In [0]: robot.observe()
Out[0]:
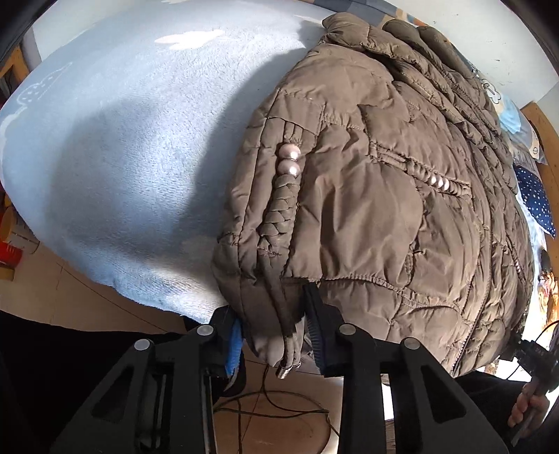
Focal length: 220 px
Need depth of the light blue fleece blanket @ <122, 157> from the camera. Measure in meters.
0.108 m or so.
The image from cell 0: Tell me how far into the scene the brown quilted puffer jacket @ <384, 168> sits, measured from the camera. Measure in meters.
About 0.119 m.
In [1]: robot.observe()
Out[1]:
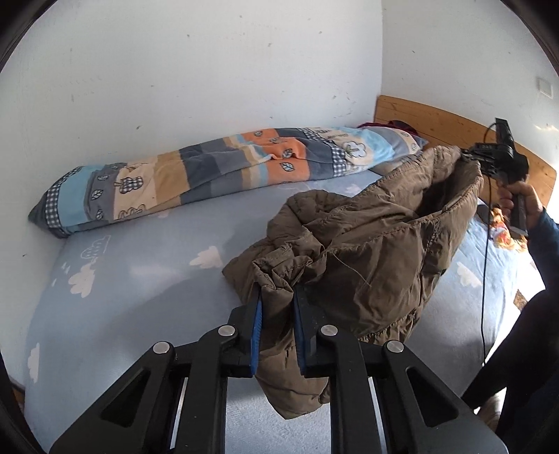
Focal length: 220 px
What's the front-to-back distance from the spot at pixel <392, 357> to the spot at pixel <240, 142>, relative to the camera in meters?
It's 0.893 m farther away.
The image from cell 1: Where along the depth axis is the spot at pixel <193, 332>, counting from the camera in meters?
It's about 0.333 m away.
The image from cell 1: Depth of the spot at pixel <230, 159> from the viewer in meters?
Around 0.721 m.
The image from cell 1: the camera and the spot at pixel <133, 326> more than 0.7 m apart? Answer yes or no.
No
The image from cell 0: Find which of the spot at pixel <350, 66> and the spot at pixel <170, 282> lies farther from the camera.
Probably the spot at pixel <350, 66>.
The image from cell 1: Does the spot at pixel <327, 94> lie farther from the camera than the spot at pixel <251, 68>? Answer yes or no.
Yes
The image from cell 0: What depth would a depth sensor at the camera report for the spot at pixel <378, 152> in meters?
That's 0.123 m.
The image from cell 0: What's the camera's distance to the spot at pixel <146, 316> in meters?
About 0.443 m.
